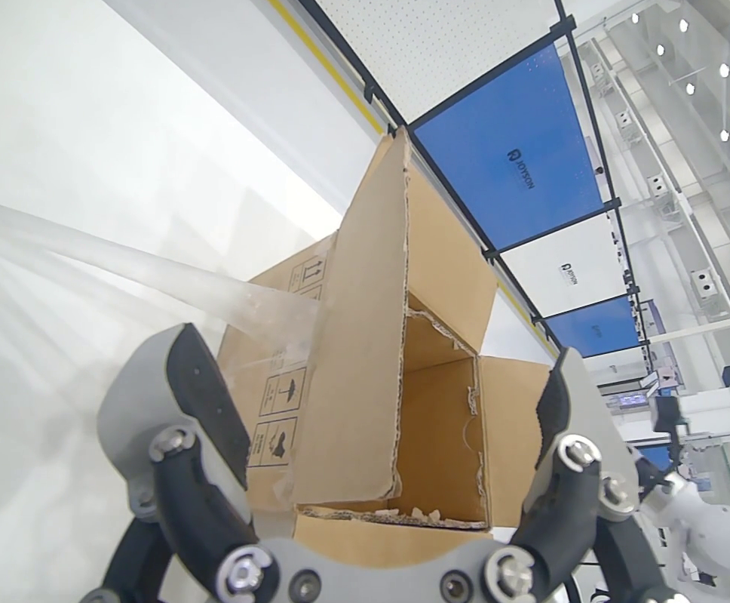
The point at <453, 327> is at a depth of 48 cm.
The point at <444, 497> is at a depth of 45 cm.
The point at <62, 580> is at a depth of 23 cm.
The point at <81, 472> is at a depth of 26 cm.
The point at <650, 230> is at a depth of 585 cm.
The point at <256, 150> is at a depth of 53 cm.
The point at <332, 316> appears at a camera distance of 24 cm.
The Euclidean distance from the point at <453, 327> to the point at <256, 150> measures 37 cm.
